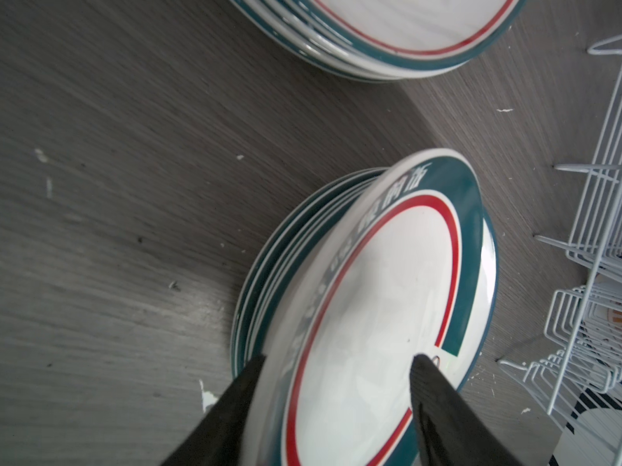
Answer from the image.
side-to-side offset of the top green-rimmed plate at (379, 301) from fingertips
2.4 cm to the right
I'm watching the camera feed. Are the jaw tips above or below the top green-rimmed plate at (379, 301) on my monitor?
below
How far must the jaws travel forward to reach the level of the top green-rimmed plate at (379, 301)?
4.7 cm
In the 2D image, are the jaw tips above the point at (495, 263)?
no
